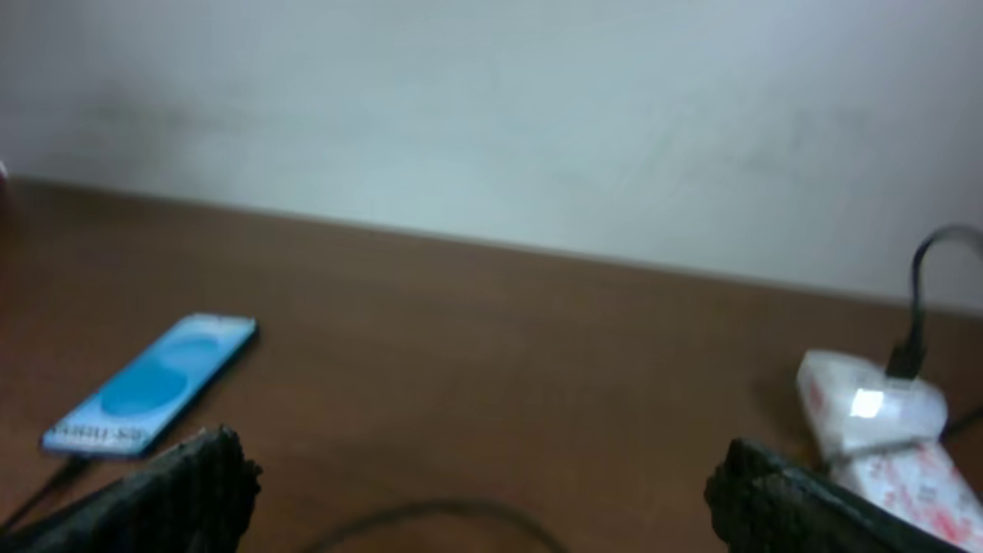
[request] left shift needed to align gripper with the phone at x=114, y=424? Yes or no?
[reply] yes
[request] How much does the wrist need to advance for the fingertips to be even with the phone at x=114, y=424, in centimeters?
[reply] 19.0 centimeters
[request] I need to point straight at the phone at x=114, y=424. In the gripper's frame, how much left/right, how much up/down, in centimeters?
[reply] left: 25.5 centimeters; down: 16.1 centimeters
